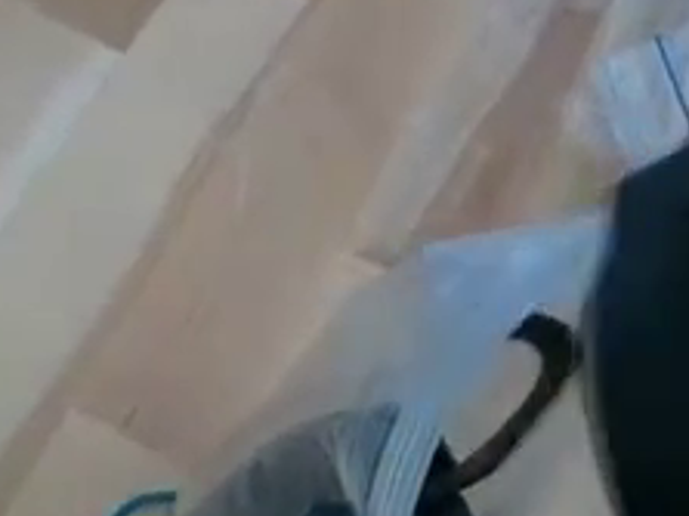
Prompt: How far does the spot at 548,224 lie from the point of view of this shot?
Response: About 32.6 centimeters

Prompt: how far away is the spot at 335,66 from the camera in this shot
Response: About 33.5 centimeters

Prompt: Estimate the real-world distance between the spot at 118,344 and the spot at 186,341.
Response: About 1.9 centimeters

